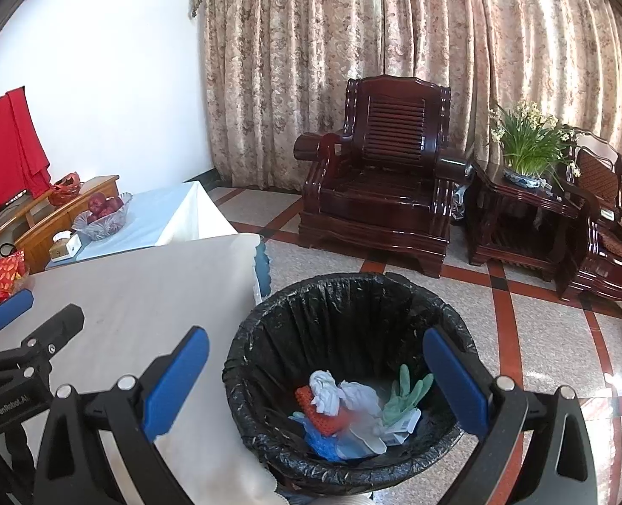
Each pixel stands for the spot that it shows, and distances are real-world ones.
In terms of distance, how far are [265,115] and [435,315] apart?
7.222 ft

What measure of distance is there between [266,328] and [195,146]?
258.9 centimetres

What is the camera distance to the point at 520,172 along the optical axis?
101.0 centimetres

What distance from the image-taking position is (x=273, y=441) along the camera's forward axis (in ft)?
0.722

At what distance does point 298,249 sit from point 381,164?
2.646ft

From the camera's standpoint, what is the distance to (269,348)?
15.40 inches

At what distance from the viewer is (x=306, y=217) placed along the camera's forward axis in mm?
1421

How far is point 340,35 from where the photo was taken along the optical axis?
1.432m

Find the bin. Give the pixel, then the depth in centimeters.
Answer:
(345, 374), 49.5 centimeters

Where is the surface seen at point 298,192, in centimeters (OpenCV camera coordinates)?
(-10.8, -53.7, 226.8)

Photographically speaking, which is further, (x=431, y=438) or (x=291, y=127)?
(x=291, y=127)

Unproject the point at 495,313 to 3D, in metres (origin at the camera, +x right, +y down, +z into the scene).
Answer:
(0.869, 0.285, 0.977)

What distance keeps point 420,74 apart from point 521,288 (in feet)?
4.922

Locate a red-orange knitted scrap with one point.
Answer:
(323, 424)

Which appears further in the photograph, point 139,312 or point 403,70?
point 403,70

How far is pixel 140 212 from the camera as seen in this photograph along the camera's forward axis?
33.49 inches

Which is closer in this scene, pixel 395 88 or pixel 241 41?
pixel 395 88

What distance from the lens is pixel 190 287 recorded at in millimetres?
489

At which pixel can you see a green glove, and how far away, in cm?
(405, 393), 39.8 cm

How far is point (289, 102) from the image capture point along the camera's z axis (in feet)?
6.102
